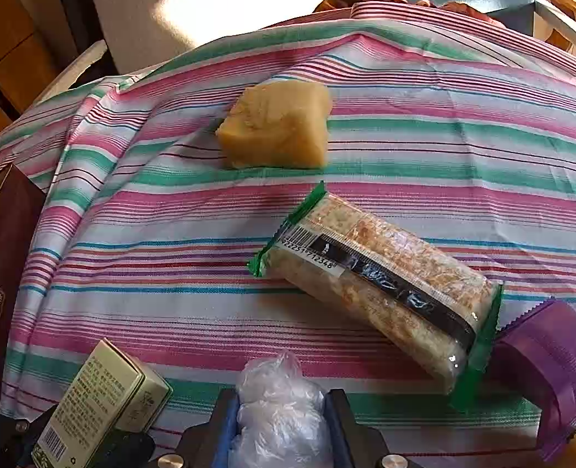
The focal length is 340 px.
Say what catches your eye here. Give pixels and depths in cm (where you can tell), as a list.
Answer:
- striped tablecloth [482,156]: 19.2 cm
- cracker pack [377,288]: 12.6 cm
- purple packet [559,359]: 8.5 cm
- clear plastic bag [274,464]

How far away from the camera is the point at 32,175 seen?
316mm

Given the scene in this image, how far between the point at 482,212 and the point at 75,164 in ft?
1.013

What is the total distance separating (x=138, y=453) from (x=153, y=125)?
0.256 meters

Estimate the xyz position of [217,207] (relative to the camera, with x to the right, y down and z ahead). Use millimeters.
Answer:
(-41, -17, 199)

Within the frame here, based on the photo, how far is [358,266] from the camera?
0.132 metres

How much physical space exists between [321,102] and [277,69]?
0.377 feet

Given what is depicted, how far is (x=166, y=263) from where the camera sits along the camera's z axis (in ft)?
0.593

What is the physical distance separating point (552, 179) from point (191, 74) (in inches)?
12.64

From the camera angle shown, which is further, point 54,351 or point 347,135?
point 347,135

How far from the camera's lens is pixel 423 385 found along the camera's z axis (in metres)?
0.120

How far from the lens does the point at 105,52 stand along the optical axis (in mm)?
817

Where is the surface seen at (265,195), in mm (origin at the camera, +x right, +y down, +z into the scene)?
(-13, -23, 198)

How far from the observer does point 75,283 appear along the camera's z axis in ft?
0.610

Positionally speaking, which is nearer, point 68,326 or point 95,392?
point 95,392

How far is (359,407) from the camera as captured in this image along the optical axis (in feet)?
0.396

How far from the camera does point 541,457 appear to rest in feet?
0.291
